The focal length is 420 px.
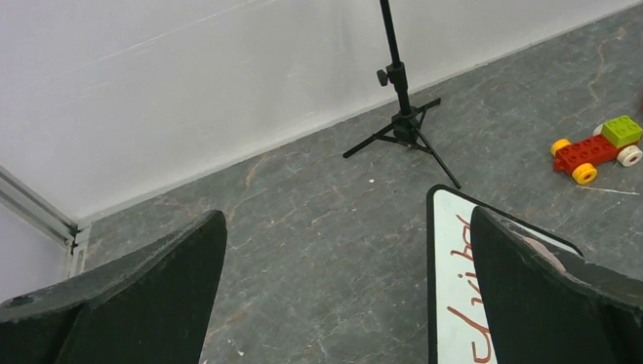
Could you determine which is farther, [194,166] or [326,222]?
[194,166]

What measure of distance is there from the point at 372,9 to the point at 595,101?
1.187 feet

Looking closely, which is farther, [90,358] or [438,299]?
[438,299]

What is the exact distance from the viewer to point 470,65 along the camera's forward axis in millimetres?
718

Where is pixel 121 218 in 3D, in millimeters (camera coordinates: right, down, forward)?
(-332, 59, 728)

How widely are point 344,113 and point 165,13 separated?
0.316 meters

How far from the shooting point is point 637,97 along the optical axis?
0.576 m

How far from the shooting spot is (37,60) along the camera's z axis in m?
0.572

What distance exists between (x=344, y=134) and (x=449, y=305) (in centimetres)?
42.2

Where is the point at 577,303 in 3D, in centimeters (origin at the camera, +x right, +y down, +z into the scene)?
(4.6, 2.2, 7.3)

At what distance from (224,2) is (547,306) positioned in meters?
0.586

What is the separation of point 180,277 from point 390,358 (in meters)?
0.398

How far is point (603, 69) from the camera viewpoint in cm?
62.7

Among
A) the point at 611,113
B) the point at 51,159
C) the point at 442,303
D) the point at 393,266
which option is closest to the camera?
the point at 442,303

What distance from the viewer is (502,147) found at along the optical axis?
59.0 centimetres

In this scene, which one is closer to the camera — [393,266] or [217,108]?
[393,266]

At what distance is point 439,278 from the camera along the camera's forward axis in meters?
0.332

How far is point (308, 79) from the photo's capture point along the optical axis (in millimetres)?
683

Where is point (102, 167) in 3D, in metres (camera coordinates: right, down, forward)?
(-0.353, -0.024, 0.708)

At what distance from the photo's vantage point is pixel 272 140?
73.6 cm

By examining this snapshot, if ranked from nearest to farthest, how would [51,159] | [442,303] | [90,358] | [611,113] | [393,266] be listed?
[90,358]
[442,303]
[393,266]
[611,113]
[51,159]

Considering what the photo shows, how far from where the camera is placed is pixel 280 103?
2.300ft

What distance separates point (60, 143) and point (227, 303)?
0.364 meters
